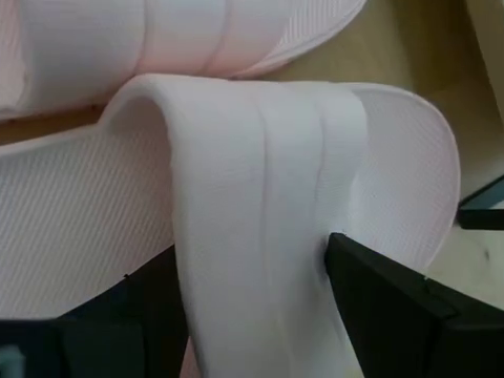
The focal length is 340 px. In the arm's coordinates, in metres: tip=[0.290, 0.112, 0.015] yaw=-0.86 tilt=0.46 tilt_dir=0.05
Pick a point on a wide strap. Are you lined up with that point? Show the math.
Wide strap: at (259, 211)
Going straight down, the gripper lands at: (261, 248)
Error right in the image ≈ -0.009 m
Error up in the image ≈ 0.013 m
Image right, in the arm's axes = (cos(yaw), sin(yaw)) = (cos(-0.86), sin(-0.86)) = (0.652, -0.758)
Image up, in the arm's axes = (-sin(yaw), cos(yaw)) = (0.758, 0.652)
Move = error right × image right + error up × image up = -0.009 × (0.652, -0.758) + 0.013 × (0.758, 0.652) = (0.004, 0.015) m
Goal = tip + move = (0.290, 0.112) + (0.004, 0.015) = (0.294, 0.127) m
Distance to move = √(0.004² + 0.015²) = 0.016 m
Lined up (within 0.02 m)? 0.016 < 0.02, so yes
